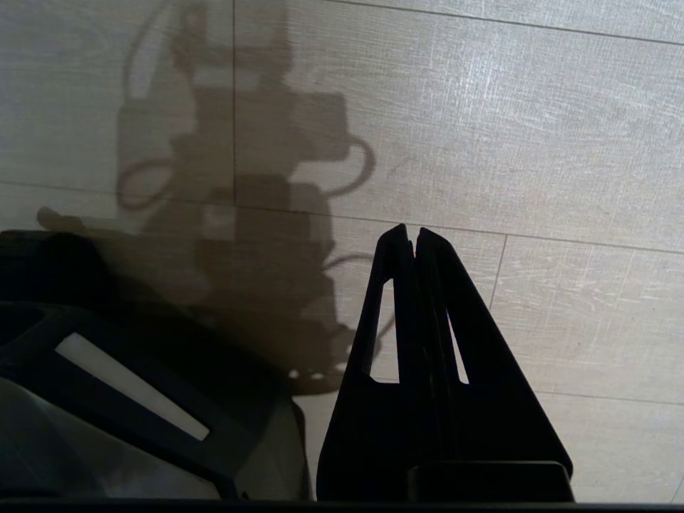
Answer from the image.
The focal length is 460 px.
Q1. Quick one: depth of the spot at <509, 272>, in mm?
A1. roughly 494 mm

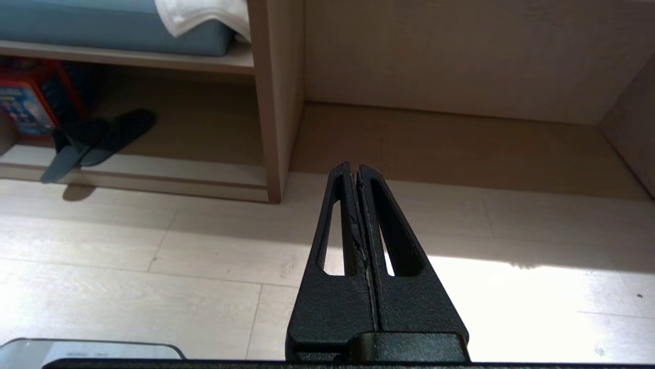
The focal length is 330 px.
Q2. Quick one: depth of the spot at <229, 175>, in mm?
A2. roughly 953 mm

